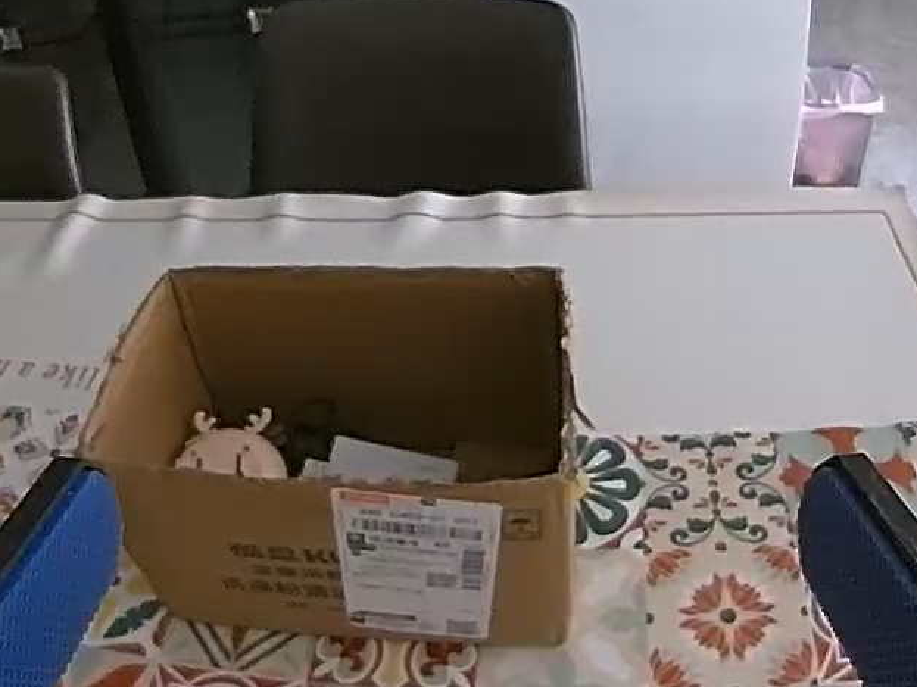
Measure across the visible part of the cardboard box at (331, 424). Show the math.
True size ≈ 20.5 cm
Opposite edges: (331, 268), (331, 633)
Size in pixels = 633 - 268 = 365 px
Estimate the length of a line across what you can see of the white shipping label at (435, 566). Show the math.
True size ≈ 7.4 cm
Opposite edges: (340, 558), (494, 572)
Size in pixels = √((494 - 340)² + (572 - 558)²) = 155 px
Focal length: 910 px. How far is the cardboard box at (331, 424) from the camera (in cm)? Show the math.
Distance from the camera = focal length × true size / size in pixels = 910 × 20.5 / 365 = 51.1 cm
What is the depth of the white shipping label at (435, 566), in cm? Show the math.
Distance from the camera = focal length × true size / size in pixels = 910 × 7.4 / 155 = 43.4 cm
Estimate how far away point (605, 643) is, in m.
0.453
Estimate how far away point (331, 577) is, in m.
0.427
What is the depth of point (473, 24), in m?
0.968
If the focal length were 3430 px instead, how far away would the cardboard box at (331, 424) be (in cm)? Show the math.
Distance from the camera = focal length × true size / size in pixels = 3430 × 20.5 / 365 = 192.6 cm
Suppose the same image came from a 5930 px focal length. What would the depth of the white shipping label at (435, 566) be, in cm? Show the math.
Distance from the camera = focal length × true size / size in pixels = 5930 × 7.4 / 155 = 283.1 cm
